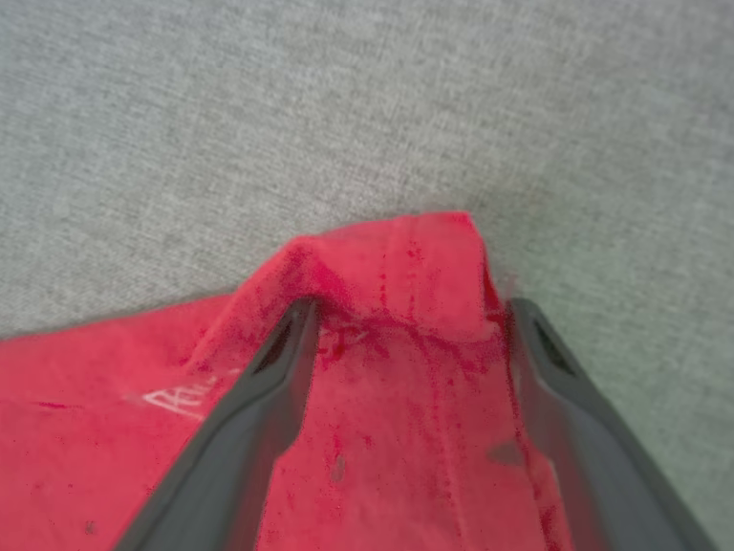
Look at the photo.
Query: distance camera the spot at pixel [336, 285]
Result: 0.109 m
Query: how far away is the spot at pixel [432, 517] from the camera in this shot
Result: 0.119 m
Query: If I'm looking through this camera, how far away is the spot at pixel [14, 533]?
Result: 0.133 m
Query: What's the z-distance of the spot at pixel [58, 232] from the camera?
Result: 0.132 m
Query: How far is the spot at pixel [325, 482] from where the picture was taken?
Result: 0.122 m
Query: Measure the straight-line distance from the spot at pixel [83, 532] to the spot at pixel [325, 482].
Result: 0.070 m
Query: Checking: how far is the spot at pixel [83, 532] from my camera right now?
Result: 0.130 m
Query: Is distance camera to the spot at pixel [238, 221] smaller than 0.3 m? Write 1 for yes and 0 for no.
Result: 1
